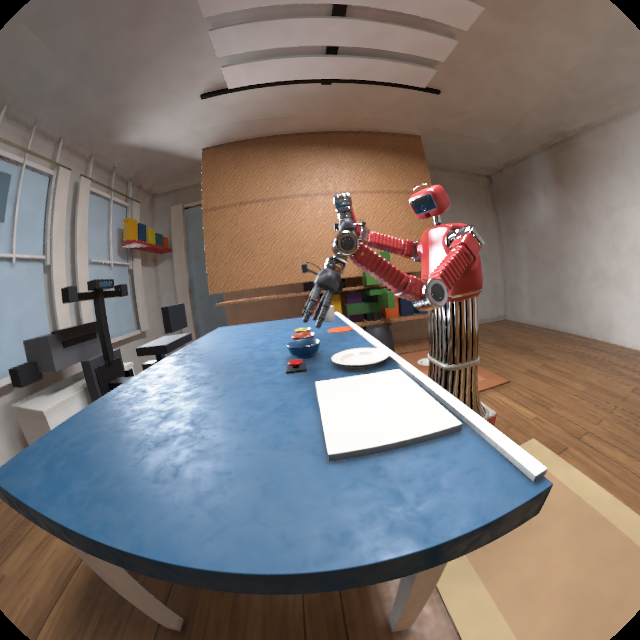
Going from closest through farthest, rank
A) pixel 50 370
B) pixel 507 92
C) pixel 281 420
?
1. pixel 281 420
2. pixel 50 370
3. pixel 507 92

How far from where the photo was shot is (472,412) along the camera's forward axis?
1.241 feet

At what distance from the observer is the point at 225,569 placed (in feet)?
0.52

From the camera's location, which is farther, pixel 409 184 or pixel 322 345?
pixel 409 184

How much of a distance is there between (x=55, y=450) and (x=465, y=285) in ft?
4.77

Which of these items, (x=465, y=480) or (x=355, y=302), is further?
(x=355, y=302)

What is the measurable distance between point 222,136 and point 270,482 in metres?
3.46

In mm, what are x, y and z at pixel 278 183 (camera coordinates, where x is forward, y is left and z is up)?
(2780, 494, 1624)

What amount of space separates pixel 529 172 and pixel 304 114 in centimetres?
382.0

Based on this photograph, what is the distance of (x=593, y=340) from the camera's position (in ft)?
7.25

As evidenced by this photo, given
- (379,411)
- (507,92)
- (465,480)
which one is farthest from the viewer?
(507,92)

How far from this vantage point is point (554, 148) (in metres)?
2.19

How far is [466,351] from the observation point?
1113mm

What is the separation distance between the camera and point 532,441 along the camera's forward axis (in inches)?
41.81

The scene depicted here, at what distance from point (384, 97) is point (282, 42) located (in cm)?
135.6

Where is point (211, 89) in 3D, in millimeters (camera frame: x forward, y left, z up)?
(1581, 1001, 2127)

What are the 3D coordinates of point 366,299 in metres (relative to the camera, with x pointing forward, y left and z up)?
(3.217, -0.582, 0.257)

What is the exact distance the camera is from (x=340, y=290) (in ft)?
2.47

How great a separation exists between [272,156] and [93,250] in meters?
2.44

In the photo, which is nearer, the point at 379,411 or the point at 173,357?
the point at 379,411

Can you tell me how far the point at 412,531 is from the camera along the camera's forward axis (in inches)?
7.63

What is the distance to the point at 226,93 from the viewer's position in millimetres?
1664

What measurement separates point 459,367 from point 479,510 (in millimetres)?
1018
